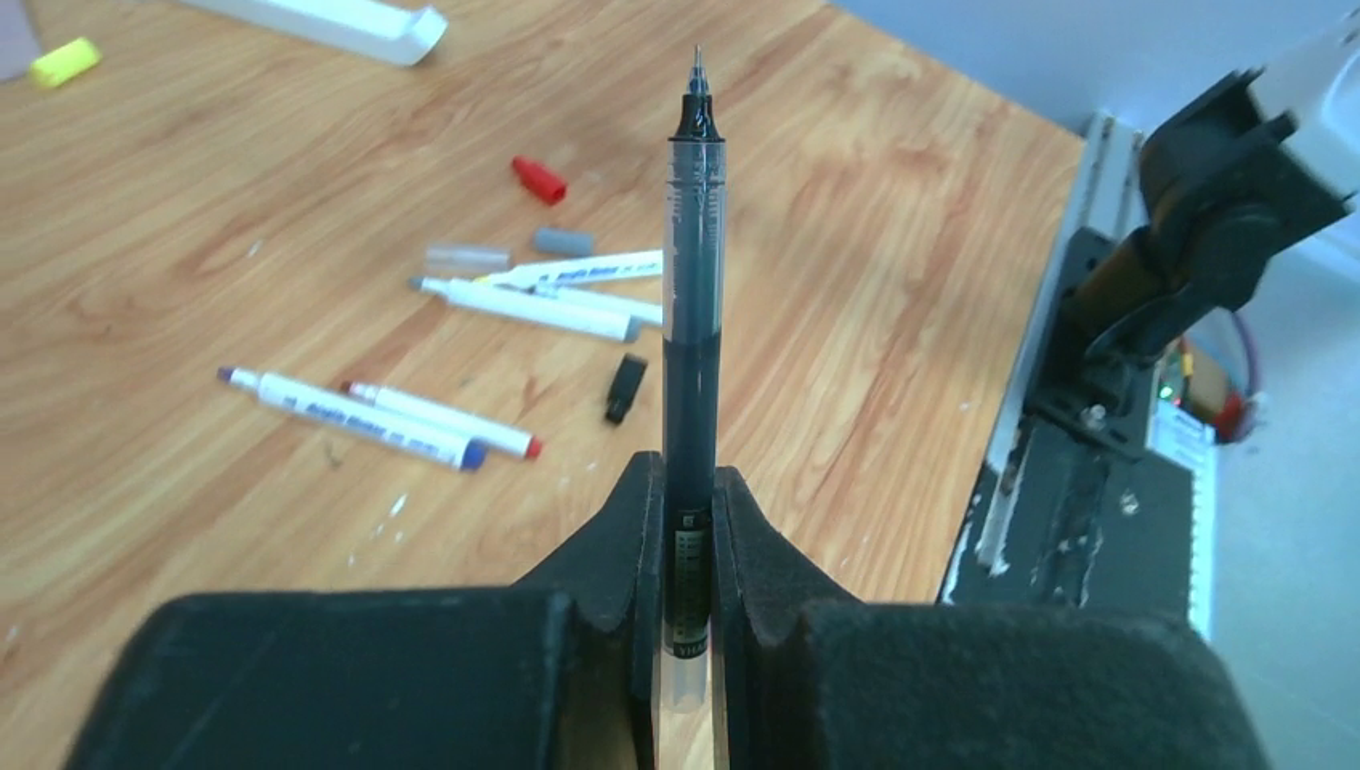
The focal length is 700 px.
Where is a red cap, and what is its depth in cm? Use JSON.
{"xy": [541, 180], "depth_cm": 38.1}
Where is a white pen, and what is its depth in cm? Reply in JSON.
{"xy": [286, 393], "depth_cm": 27.7}
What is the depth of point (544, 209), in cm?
38.4
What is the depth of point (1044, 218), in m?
0.508
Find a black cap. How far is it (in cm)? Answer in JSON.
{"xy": [626, 384], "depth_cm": 31.8}
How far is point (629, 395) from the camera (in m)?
0.315
